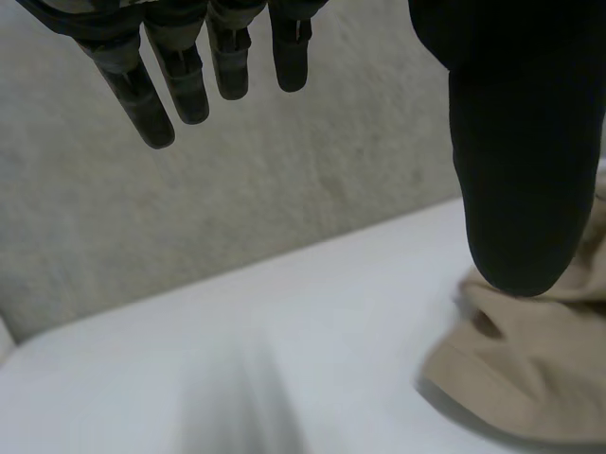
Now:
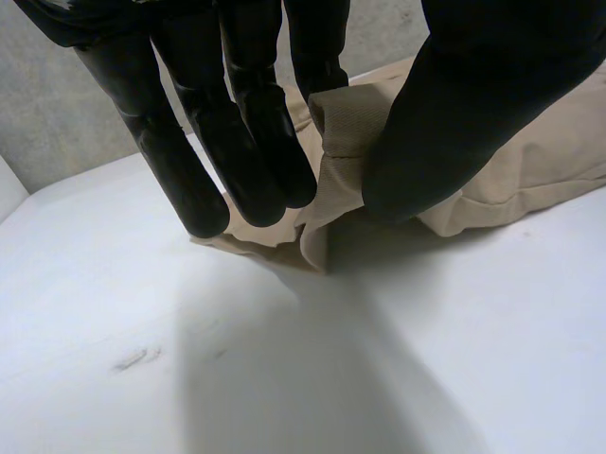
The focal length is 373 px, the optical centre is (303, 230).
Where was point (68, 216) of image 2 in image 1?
[54, 404]
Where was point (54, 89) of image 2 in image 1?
[64, 239]
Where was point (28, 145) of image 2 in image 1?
[27, 292]
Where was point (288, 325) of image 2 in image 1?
out of view
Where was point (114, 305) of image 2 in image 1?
out of view
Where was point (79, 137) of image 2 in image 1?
[81, 284]
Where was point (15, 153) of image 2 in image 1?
[11, 301]
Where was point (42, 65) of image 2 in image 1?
[56, 217]
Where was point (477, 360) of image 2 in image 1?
out of view
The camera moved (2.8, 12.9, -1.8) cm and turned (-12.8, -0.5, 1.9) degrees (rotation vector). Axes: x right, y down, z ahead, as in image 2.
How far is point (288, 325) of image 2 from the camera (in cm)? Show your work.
In image 1: out of view, so can't triangulate
Depth by eye ≈ 20.1 cm
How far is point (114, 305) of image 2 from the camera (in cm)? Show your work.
In image 1: out of view, so can't triangulate
Depth by eye ≈ 26.3 cm
